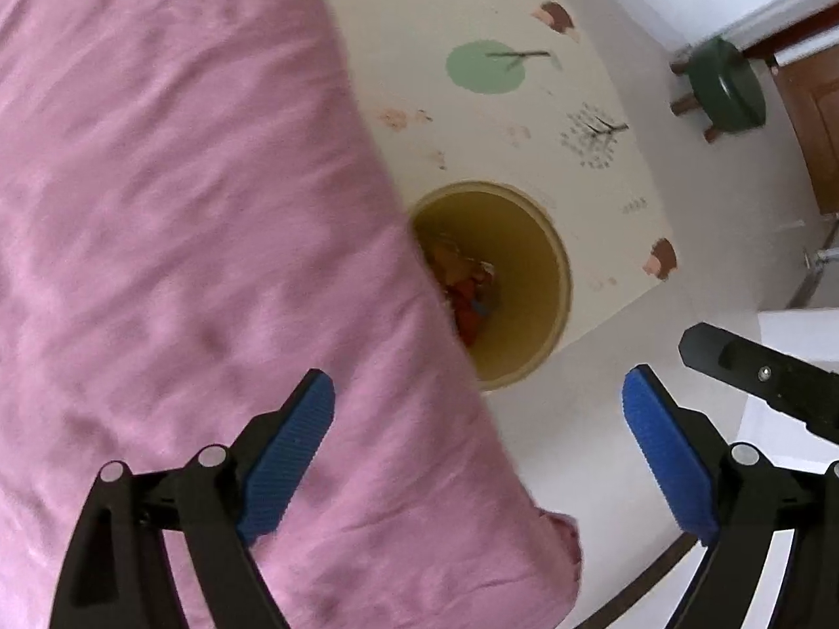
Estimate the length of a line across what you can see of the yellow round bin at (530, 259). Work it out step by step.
Actual span ≈ 27.6 cm
Edges: (464, 182), (542, 361)
Span in pixels = √((542 − 464)² + (361 − 182)²) = 195 px
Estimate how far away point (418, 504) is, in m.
0.219
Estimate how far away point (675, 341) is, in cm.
107.9
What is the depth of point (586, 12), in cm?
107.5
